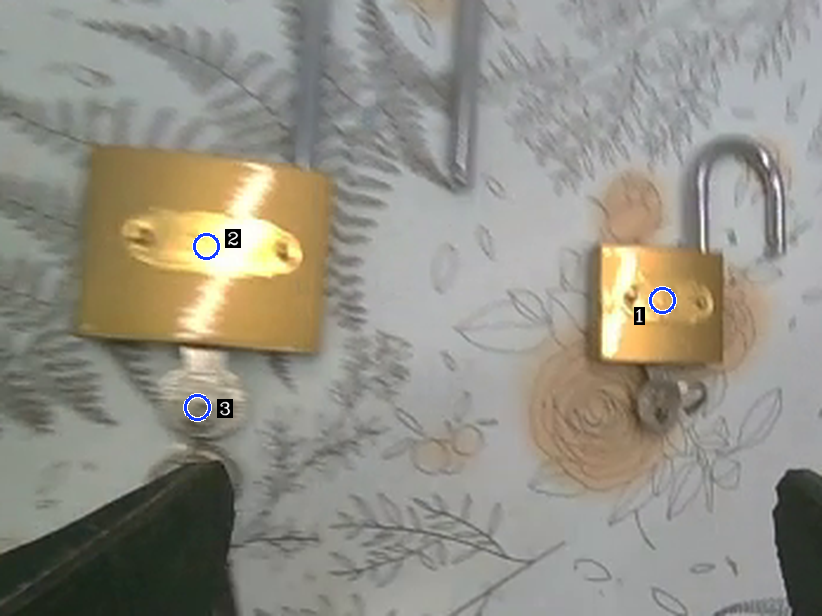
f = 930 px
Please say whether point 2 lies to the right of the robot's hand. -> No.
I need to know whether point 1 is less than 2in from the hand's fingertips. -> No.
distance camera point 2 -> 8.5in.
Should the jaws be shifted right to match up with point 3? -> No.
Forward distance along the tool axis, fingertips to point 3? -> 2.2in.
